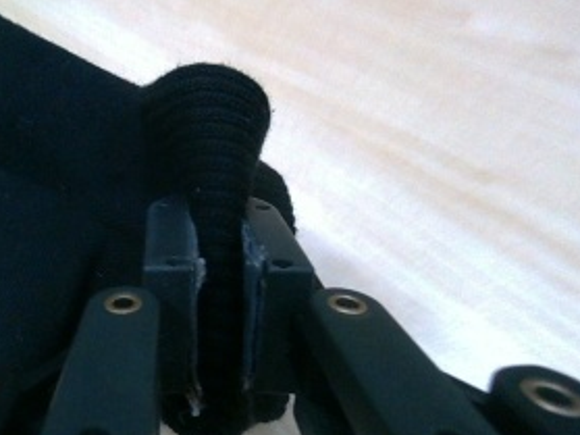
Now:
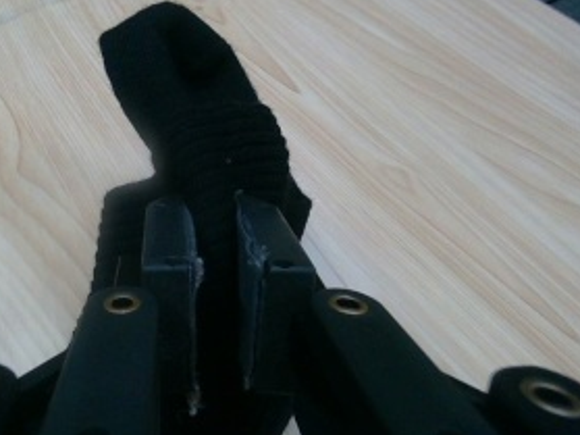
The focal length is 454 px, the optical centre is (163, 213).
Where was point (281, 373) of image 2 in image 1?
on the gripper
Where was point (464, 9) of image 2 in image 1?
out of view
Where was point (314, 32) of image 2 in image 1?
out of view
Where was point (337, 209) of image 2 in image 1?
out of view
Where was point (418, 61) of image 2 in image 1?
out of view
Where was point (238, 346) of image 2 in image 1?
on the gripper
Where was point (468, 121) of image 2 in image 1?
out of view
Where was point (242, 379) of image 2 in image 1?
on the gripper
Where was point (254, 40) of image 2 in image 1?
out of view
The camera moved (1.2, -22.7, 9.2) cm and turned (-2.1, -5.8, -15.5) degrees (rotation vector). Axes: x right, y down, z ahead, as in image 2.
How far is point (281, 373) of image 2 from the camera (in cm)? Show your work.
Same point in image 1: it moves with the camera, so can't triangulate
Depth ≈ 8.0 cm
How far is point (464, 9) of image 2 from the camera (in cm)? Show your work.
Same point in image 1: out of view, so can't triangulate
Depth ≈ 30.4 cm
